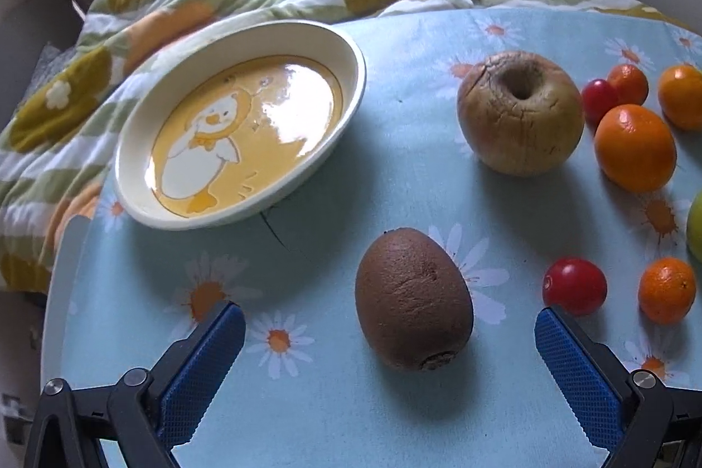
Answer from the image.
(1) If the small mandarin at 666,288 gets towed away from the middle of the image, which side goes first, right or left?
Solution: Right.
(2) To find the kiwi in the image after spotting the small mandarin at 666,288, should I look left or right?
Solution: Left.
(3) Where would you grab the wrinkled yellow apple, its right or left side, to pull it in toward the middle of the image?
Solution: Left.
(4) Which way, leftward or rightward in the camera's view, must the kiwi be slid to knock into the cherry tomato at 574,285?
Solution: Rightward.
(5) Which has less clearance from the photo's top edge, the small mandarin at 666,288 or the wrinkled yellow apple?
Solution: The wrinkled yellow apple.
